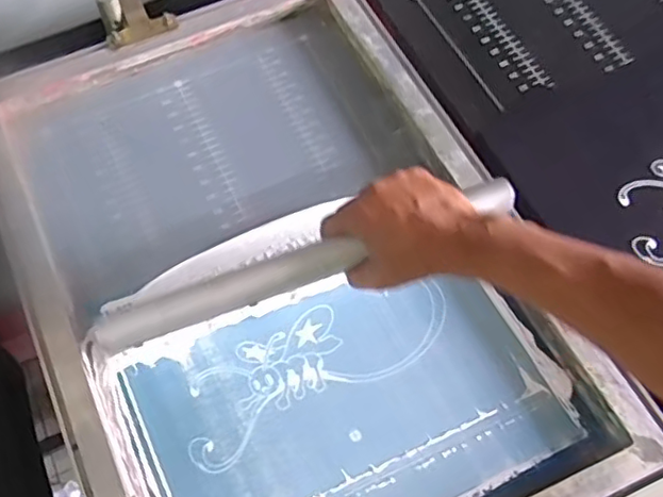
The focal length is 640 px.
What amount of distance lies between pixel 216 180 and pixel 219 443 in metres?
0.278

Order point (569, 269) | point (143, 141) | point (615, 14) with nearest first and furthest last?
point (569, 269), point (143, 141), point (615, 14)

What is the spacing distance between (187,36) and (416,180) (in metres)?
0.389

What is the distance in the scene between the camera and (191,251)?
62.8 cm

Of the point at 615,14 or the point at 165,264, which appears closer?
the point at 165,264

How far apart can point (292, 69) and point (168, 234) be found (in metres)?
0.248

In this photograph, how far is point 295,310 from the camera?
1.979 ft

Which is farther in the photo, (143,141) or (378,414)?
(143,141)

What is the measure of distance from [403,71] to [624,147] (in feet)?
0.801

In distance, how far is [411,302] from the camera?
0.609 meters

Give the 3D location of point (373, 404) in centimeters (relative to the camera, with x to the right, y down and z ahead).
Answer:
(3.6, 14.2, 56.4)

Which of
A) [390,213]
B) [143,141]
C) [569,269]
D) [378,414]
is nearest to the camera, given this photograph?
[569,269]

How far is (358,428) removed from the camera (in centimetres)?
55.2

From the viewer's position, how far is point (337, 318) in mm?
601

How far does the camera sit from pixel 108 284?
1.971 feet

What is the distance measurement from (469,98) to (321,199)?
0.711 ft

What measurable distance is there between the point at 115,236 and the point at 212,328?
140 mm

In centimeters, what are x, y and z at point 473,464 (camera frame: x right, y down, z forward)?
(12.0, 18.6, 53.8)

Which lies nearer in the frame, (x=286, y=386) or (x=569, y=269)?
(x=569, y=269)

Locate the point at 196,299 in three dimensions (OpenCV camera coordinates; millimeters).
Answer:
(-107, 41, 491)

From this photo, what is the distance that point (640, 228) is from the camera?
66.2cm

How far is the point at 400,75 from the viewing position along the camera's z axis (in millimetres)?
717

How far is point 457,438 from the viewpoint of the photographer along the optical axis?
0.550m
